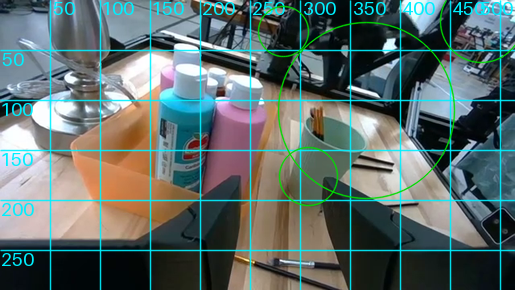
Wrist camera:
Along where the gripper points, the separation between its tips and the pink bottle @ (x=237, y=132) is 126 millimeters.
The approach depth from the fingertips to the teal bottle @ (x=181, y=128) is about 121 millimeters.
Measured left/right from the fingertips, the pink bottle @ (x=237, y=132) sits 29 millimeters to the left.
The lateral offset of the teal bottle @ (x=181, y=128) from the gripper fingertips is 78 millimeters to the left.
